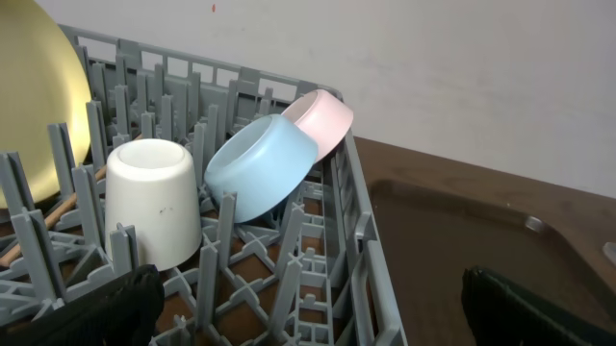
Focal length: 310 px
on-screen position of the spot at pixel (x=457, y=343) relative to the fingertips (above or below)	below
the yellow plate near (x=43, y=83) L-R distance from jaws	left by 279 millimetres
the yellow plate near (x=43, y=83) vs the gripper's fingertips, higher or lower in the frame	higher
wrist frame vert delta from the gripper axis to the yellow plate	up by 15 millimetres
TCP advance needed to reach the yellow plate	262 millimetres
